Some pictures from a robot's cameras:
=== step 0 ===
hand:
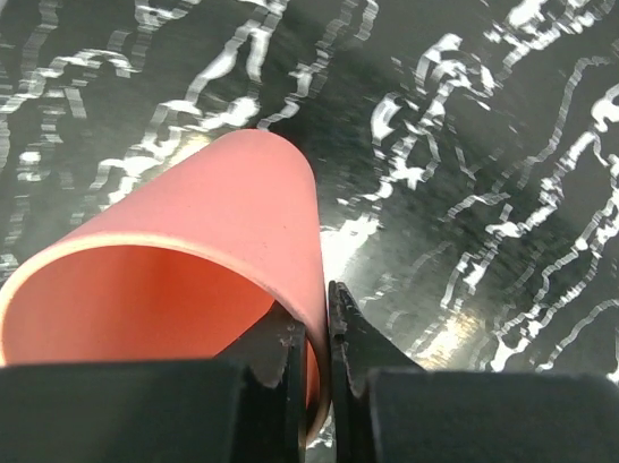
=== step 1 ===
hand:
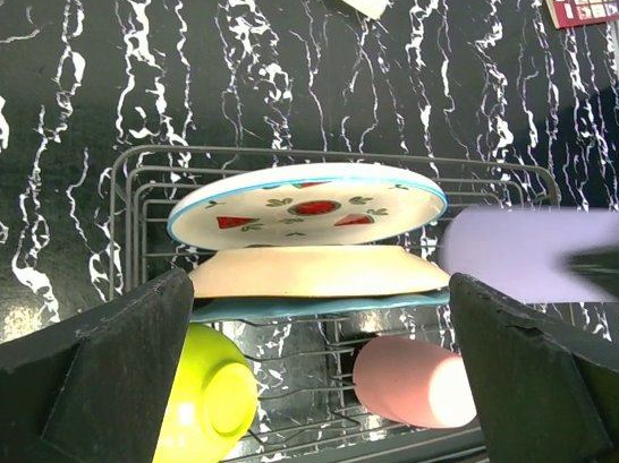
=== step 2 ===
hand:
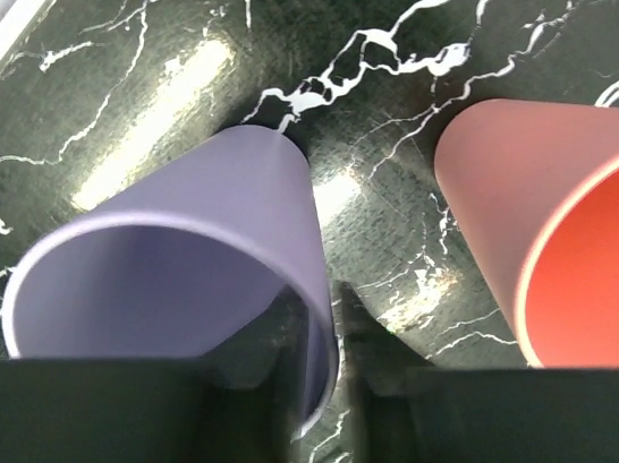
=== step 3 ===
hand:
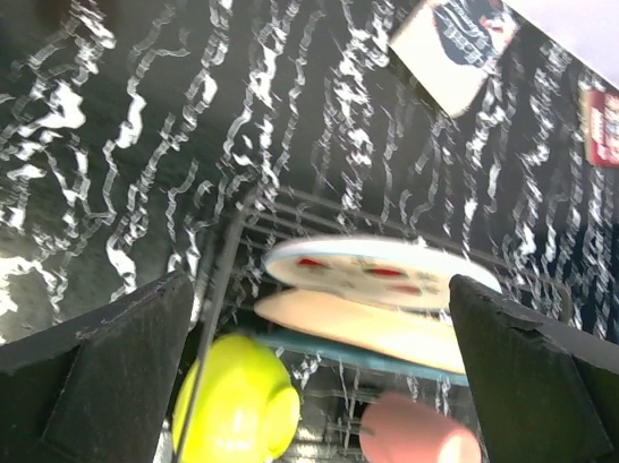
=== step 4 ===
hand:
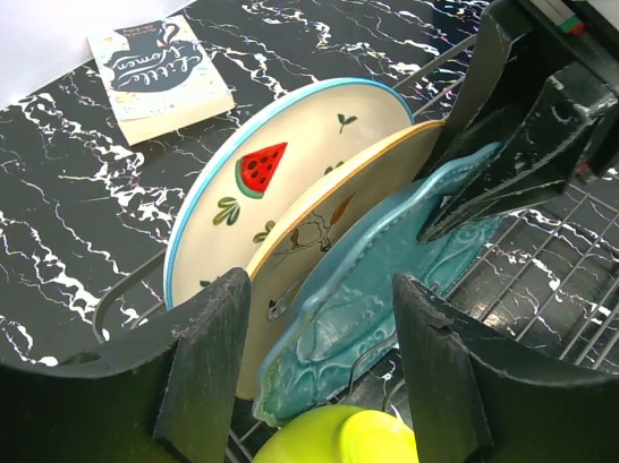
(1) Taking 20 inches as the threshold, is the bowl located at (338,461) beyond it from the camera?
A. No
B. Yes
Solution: A.
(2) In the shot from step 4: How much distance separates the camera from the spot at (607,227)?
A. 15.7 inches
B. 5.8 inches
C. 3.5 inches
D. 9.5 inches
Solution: A.
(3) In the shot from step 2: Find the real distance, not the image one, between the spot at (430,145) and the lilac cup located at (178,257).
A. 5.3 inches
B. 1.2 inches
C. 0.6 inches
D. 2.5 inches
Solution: A.
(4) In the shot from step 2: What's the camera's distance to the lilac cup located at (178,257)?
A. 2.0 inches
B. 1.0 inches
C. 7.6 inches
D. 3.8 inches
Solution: C.
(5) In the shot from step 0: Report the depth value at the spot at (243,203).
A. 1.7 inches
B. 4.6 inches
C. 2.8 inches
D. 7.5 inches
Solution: B.
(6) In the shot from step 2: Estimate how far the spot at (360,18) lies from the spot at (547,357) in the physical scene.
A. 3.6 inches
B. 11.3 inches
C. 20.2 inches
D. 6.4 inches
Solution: D.
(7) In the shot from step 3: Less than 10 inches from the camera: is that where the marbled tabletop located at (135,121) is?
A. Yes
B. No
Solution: B.
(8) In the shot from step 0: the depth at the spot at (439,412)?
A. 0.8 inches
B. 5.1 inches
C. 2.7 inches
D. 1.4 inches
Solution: D.
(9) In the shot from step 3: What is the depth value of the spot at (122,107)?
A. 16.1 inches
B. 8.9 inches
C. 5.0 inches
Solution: A.
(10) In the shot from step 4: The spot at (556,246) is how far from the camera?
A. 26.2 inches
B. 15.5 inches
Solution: B.
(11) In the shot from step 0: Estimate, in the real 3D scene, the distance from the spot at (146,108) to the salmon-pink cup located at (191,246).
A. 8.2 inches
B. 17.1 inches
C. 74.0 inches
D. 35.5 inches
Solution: A.
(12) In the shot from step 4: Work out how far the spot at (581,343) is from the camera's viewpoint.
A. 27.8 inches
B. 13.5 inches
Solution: B.
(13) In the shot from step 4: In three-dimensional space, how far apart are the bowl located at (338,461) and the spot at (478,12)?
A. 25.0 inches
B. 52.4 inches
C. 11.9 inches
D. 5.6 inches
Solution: A.
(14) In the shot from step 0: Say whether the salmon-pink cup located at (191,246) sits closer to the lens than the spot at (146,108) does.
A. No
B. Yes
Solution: B.
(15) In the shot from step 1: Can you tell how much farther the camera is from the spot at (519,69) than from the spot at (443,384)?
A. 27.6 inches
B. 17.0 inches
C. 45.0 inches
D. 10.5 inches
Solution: D.
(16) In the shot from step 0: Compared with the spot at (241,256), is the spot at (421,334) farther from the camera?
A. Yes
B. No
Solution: A.
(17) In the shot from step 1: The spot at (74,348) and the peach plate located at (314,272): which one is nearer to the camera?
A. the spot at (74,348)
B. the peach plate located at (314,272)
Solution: A.
